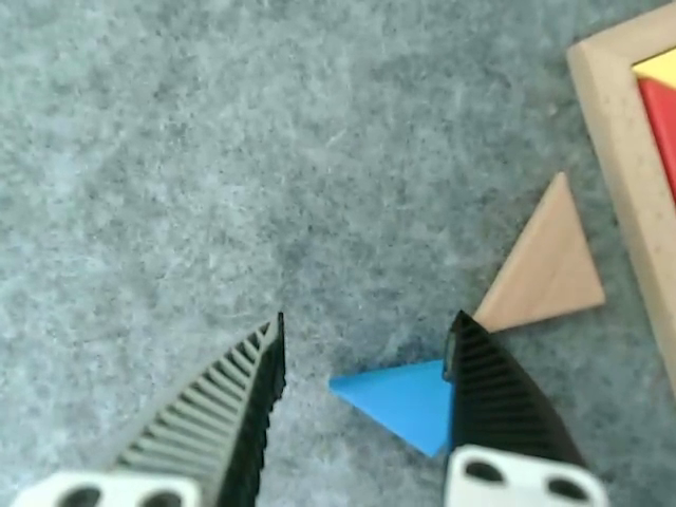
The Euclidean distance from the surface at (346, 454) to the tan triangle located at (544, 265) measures 77 millimeters.
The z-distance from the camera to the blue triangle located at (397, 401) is 129 millimeters.
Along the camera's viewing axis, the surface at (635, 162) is 119 millimeters out.
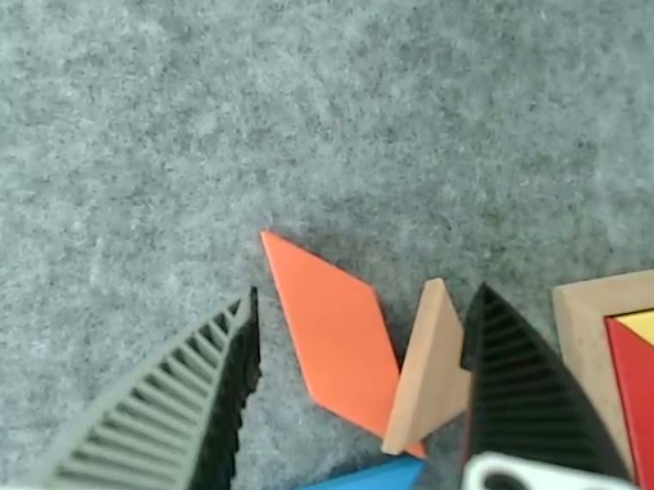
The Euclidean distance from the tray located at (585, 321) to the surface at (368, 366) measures 61 millimeters.
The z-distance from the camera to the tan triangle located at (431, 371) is 155 millimeters.
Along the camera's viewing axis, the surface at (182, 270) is 166 millimeters out.
